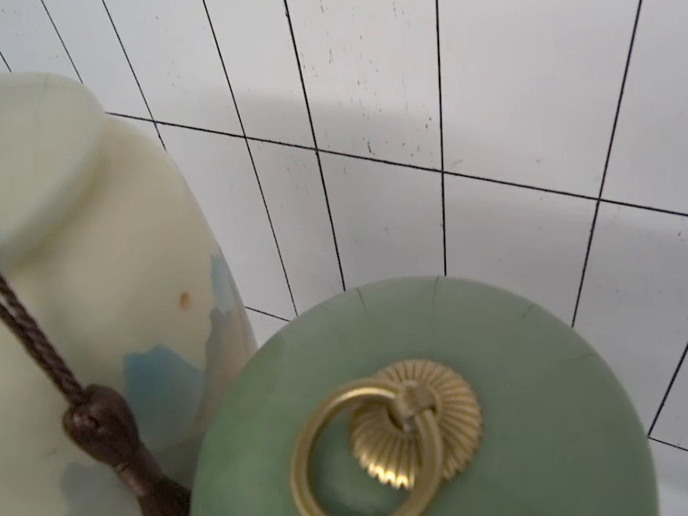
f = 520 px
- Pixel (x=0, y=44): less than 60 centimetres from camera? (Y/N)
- Y.
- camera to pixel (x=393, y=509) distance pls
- 7.3 centimetres.
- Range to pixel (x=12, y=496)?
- 10.9 centimetres.
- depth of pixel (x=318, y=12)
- 26.5 centimetres.
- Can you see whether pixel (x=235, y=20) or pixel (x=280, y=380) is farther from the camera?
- Pixel (x=235, y=20).
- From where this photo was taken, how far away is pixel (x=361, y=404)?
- 8.2 centimetres.
